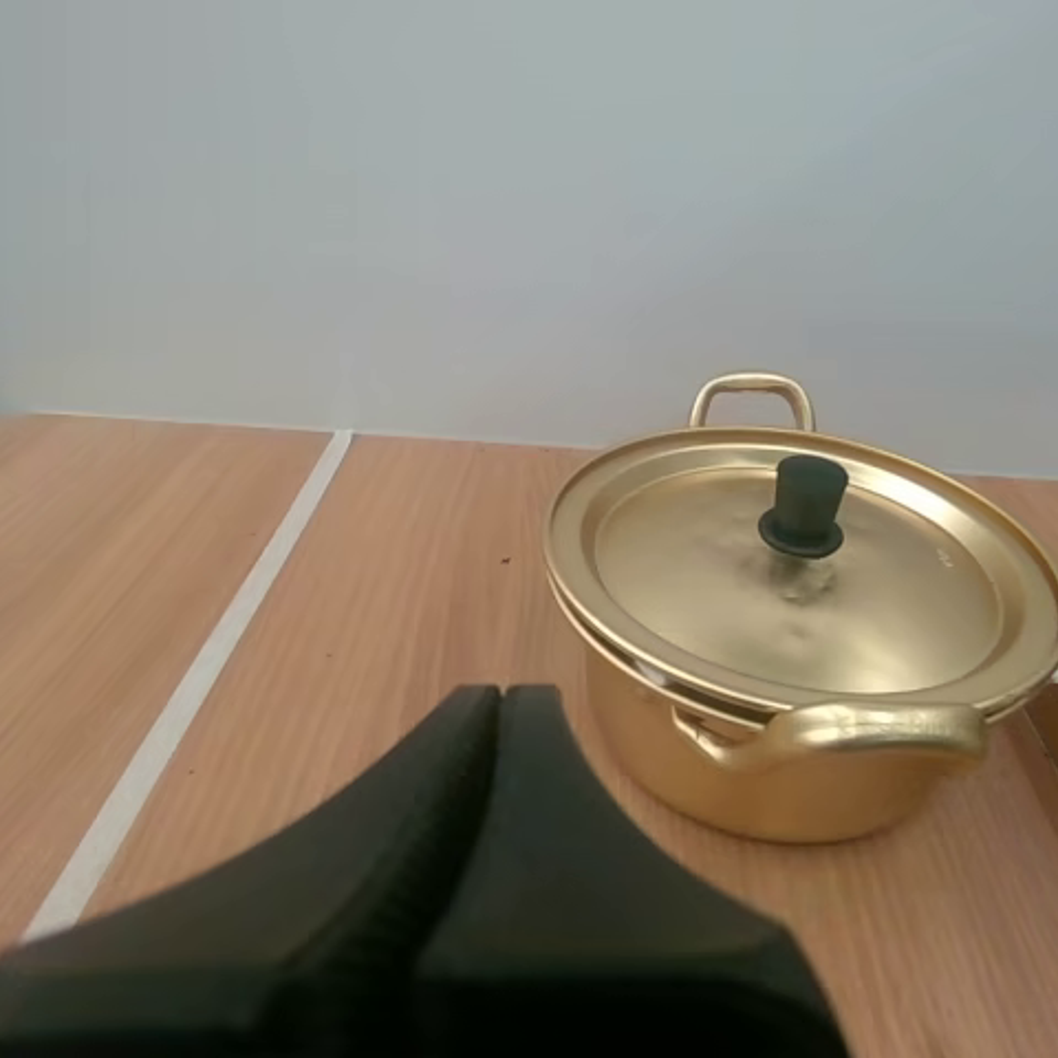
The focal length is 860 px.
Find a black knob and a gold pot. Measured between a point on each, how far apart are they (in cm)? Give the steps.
Black knob: pixel (799, 527), depth ≈ 28.1 cm
Gold pot: pixel (807, 616), depth ≈ 26.1 cm
Offset across the image ≈ 2.7 cm
Depth offset = 28.1 - 26.1 = 2.0 cm
Distance = √(offset across the image² + depth offset²) = √(2.7² + 2.0²) = 3.4 cm
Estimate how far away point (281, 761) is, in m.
0.286
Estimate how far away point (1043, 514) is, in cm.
46.5
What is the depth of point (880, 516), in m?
0.316
